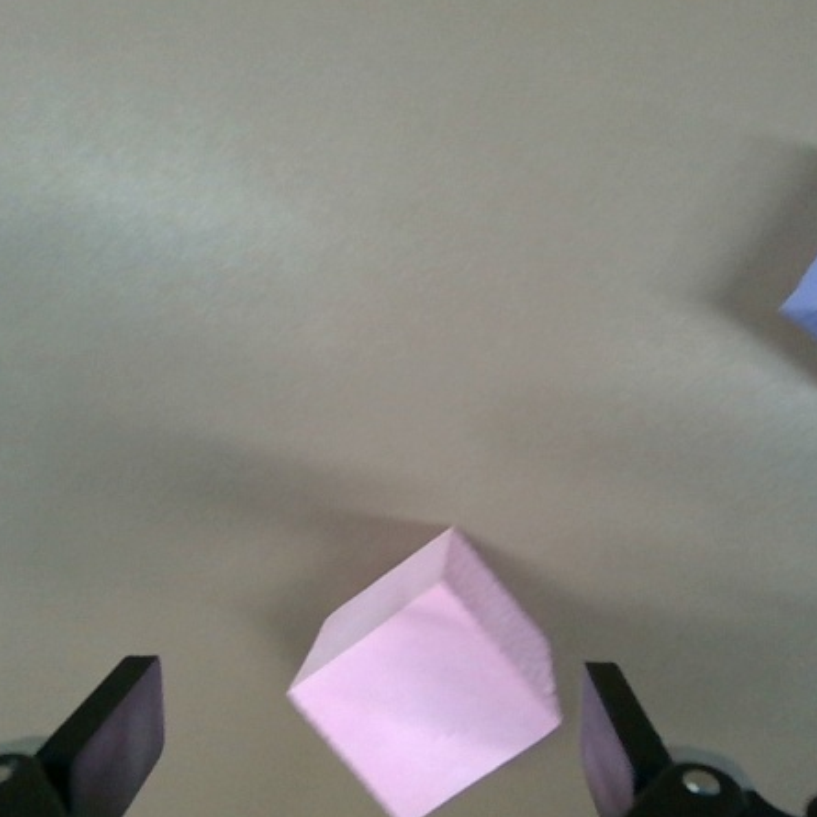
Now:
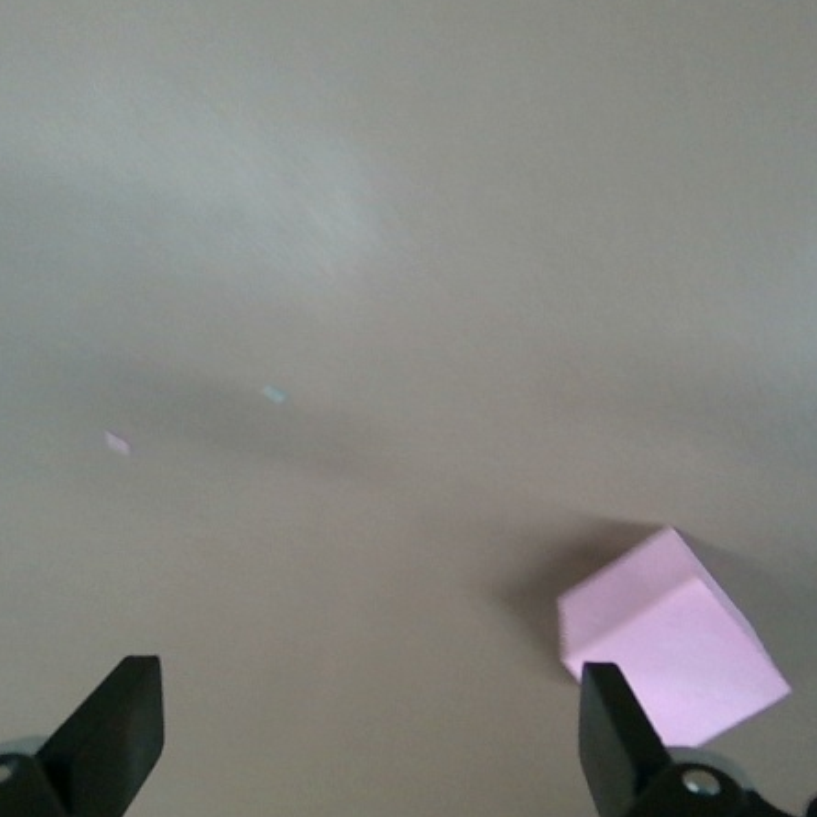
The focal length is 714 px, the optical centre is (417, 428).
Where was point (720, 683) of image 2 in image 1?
[477, 717]
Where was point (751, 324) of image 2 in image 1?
[533, 281]
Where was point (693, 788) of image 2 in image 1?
on the gripper
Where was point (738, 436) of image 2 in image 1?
[525, 416]
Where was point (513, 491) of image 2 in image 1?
[266, 485]
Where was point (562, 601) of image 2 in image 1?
[328, 618]
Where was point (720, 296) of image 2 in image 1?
[495, 248]
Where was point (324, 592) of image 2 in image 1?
[51, 611]
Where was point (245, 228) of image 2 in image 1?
out of view
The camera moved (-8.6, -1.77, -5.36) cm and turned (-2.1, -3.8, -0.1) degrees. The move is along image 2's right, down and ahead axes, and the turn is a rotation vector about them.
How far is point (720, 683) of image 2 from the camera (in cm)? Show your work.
In image 1: (477, 717)
Lens distortion: small
Corrected for the turn = (477, 717) rotated by (2.1, 3.8, 0.1) degrees = (523, 689)
Disparity in x = 523 - 720 = -197 px
Pixels from centre = 523 - 417 = 106 px
Depth = (focal length · move right - pixels from centre · move ahead) / disparity = (714 · (-8.6) - 106 · (-5.36)) / (-197) = (-6140.4 - (-568.16)) / (-197) = -5572.24 / (-197) = 28.3 cm
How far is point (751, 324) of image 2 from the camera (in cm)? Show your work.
In image 1: (533, 281)
Lens distortion: small
Corrected for the turn = (533, 281) rotated by (2.1, 3.8, 0.1) degrees = (584, 252)
Disparity in x = 584 - 751 = -167 px
Pixels from centre = 584 - 417 = 167 px
Depth = (focal length · move right - pixels from centre · move ahead) / disparity = (714 · (-8.6) - 167 · (-5.36)) / (-167) = (-6140.4 - (-895.12)) / (-167) = -5245.28 / (-167) = 31.4 cm
